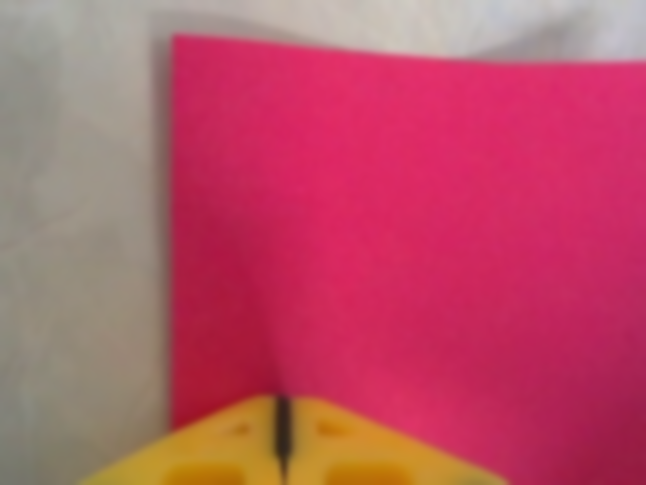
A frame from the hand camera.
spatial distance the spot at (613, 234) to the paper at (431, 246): 48 millimetres
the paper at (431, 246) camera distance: 103 millimetres
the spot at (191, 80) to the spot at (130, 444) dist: 53 millimetres
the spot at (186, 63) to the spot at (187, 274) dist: 30 millimetres
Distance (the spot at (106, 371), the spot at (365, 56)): 62 millimetres
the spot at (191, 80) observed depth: 75 millimetres
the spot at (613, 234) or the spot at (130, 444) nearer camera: the spot at (130, 444)
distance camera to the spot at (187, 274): 80 millimetres
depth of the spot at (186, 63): 74 millimetres
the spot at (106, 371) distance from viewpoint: 77 millimetres
